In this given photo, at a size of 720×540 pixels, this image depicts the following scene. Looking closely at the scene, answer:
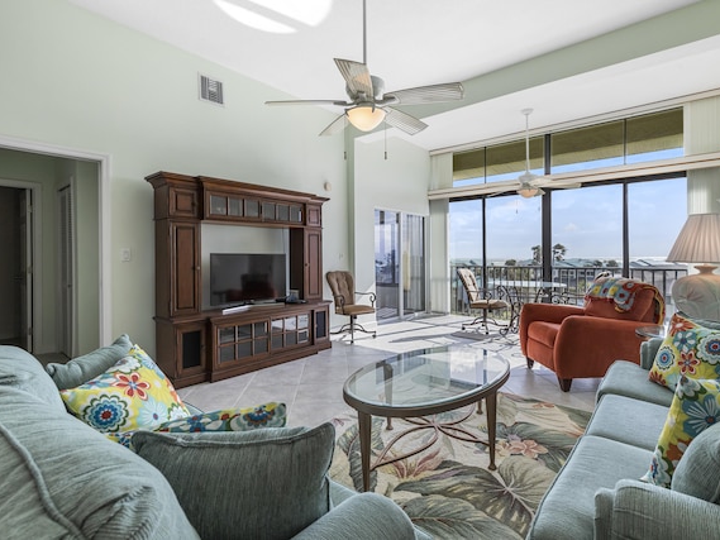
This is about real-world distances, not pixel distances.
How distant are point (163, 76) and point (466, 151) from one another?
494 cm

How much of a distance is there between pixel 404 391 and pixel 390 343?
3.03 m

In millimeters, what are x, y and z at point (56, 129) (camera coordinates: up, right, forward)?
(1168, -2519, 3317)

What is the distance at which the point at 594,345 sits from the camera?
3.07 m

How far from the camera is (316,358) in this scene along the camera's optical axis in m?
4.46

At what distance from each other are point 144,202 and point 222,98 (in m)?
1.47

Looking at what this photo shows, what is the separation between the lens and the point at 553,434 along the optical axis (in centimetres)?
243

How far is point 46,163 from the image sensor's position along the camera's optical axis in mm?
4691

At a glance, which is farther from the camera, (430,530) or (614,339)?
(614,339)

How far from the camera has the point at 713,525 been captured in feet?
2.50

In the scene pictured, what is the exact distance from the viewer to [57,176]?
15.3 feet

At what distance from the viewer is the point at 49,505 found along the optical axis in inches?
18.0

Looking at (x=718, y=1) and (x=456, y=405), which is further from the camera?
(x=718, y=1)

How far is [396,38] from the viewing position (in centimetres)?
370

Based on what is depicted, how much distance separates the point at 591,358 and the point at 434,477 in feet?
6.15

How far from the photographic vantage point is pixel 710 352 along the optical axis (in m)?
1.81

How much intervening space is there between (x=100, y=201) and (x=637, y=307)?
4.76 meters

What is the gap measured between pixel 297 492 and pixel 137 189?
3.83 m

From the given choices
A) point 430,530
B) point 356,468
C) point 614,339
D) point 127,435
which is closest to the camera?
point 127,435

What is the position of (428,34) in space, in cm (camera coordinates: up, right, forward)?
(221, 65, 364)

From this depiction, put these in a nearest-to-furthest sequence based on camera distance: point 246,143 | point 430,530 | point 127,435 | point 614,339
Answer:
point 127,435
point 430,530
point 614,339
point 246,143

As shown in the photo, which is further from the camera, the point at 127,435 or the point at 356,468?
the point at 356,468

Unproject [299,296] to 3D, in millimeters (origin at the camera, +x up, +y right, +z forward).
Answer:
(-328, -744, 4835)
